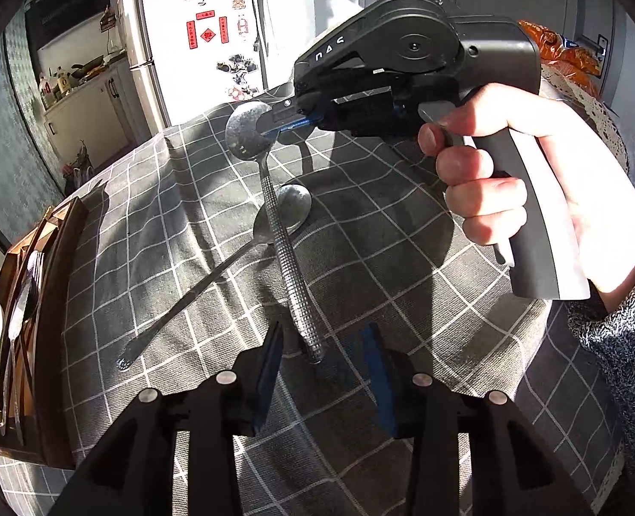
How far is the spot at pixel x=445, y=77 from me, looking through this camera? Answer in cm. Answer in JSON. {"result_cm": 8.8}
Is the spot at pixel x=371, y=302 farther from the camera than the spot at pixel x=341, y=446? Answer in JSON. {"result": true}
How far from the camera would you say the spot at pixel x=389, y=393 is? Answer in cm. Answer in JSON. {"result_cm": 7.1}
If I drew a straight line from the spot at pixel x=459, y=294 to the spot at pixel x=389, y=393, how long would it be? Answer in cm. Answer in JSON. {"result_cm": 10.5}
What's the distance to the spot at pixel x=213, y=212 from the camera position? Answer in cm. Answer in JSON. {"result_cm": 20.2}
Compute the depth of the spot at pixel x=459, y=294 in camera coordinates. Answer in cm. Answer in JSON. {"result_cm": 14.8}
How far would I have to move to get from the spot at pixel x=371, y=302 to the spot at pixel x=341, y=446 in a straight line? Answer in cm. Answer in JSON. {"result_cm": 8.2}
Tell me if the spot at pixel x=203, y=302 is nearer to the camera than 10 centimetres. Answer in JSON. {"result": false}
